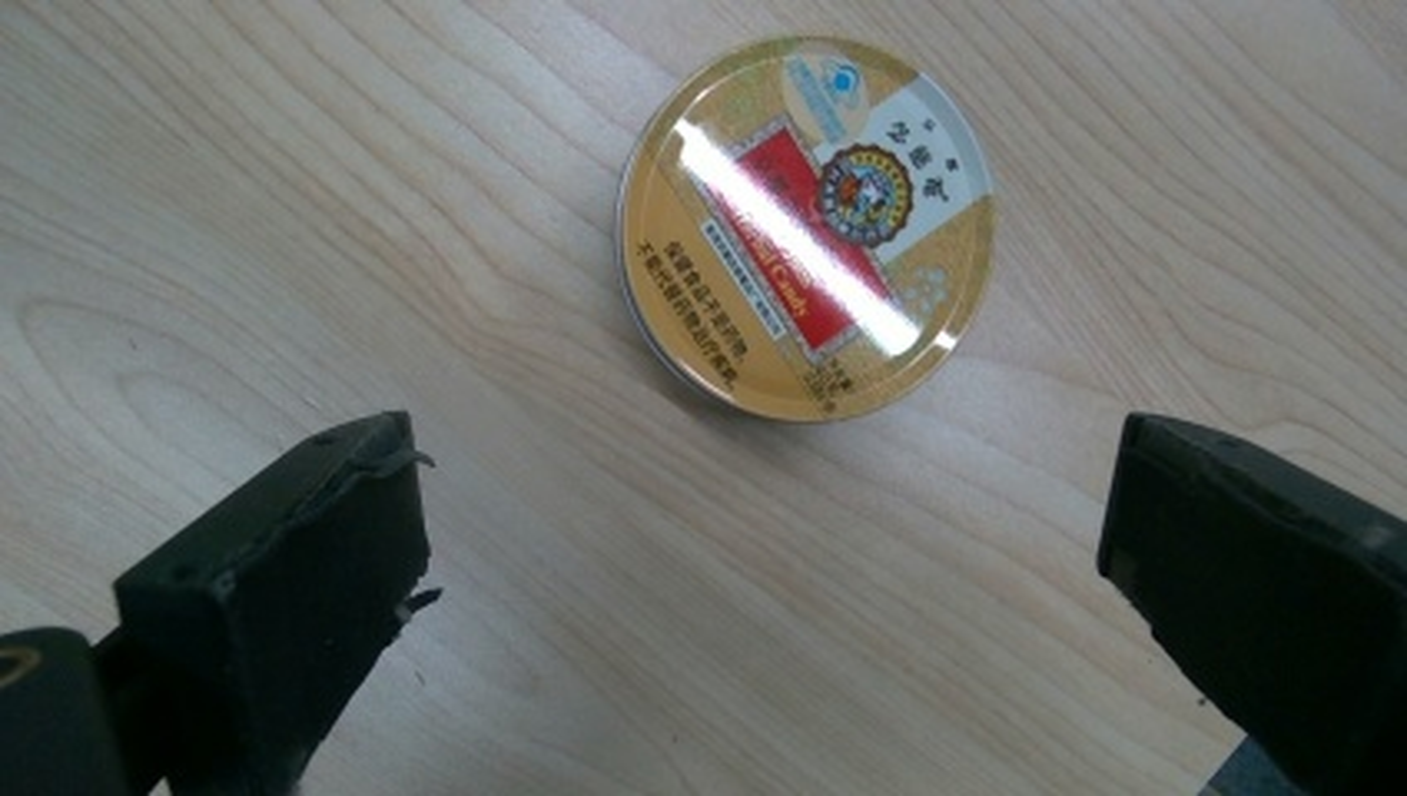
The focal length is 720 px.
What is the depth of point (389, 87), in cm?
14.0
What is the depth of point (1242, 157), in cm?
16.3
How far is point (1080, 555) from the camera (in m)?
0.168
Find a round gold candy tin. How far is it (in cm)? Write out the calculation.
Position in the image: (804, 237)
Edges: (618, 228), (990, 228)
Apparent span = 990 - 618 = 372 px
Real span ~ 6.8 cm
Distance = focal length * real span / apparent span = 720 * 6.8 / 372 = 13.2 cm
